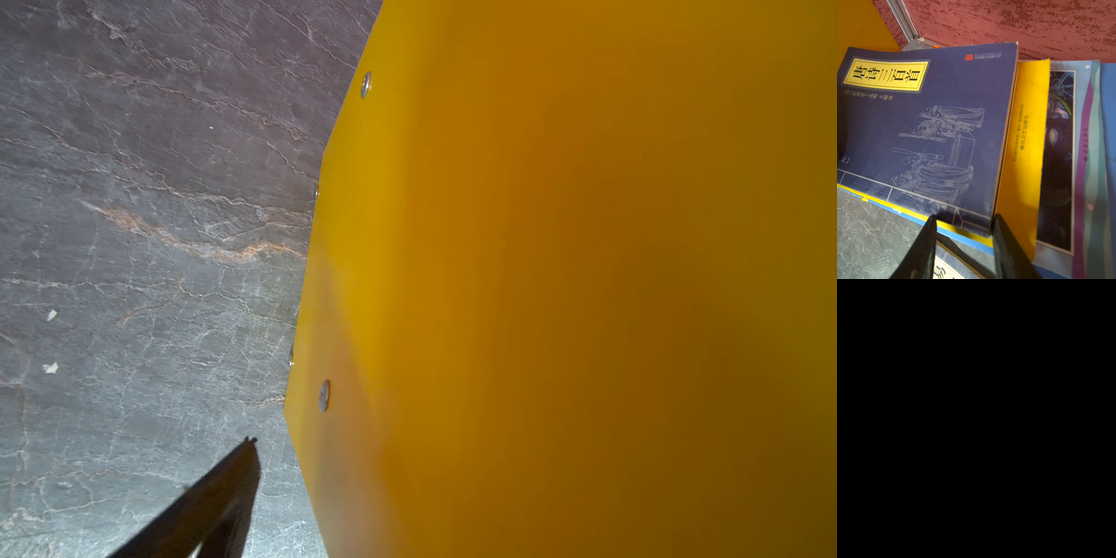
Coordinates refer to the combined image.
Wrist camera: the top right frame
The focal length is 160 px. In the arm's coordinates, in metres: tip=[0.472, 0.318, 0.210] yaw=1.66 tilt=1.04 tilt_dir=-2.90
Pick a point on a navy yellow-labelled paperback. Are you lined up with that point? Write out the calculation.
Navy yellow-labelled paperback: pixel (920, 135)
Where the gripper would land, going straight down: (960, 225)
Gap right in the picture: about -0.028 m
Gap up in the picture: about 0.057 m
Picture right, in the arm's axes = (cos(yaw), sin(yaw)) = (cos(1.66), sin(1.66)) = (-0.089, 0.996)
Picture up, in the arm's axes = (-sin(yaw), cos(yaw)) = (-0.996, -0.089)
Move = gap right * picture right + gap up * picture up = -0.028 * (-0.089, 0.996) + 0.057 * (-0.996, -0.089) = (-0.054, -0.033) m
New position = tip + move = (0.472, 0.318) + (-0.054, -0.033) = (0.418, 0.285) m
Length of the move = sqrt((-0.054)^2 + (-0.033)^2) = 0.063 m
Lined up (within 0.02 m)? 0.063 >= 0.02, so no
